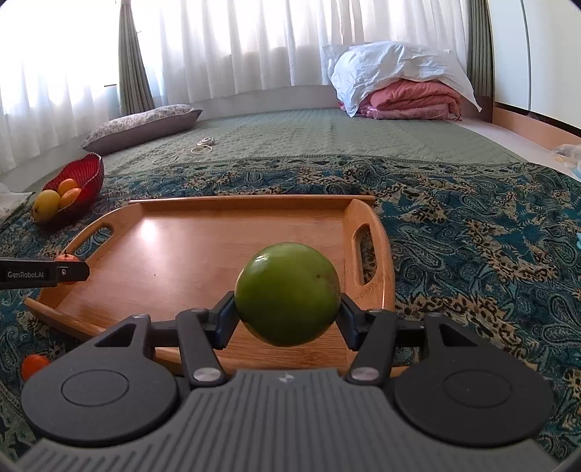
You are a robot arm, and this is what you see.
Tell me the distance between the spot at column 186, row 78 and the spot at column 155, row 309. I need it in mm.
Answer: ~1726 mm.
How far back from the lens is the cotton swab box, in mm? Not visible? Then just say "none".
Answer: none
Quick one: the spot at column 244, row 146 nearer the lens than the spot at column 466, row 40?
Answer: Yes.
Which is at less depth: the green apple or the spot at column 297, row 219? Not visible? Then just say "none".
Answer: The green apple.
